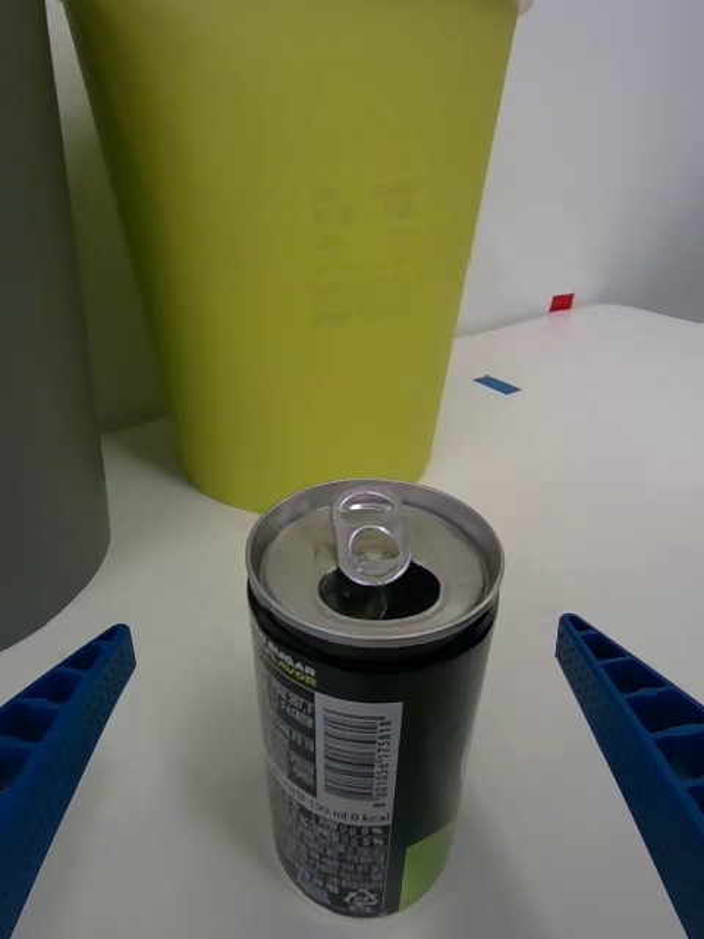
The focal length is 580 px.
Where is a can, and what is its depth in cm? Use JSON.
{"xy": [373, 637], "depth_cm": 9.7}
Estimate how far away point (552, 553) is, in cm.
28.3
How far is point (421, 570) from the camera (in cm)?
11.8
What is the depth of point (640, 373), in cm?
49.6
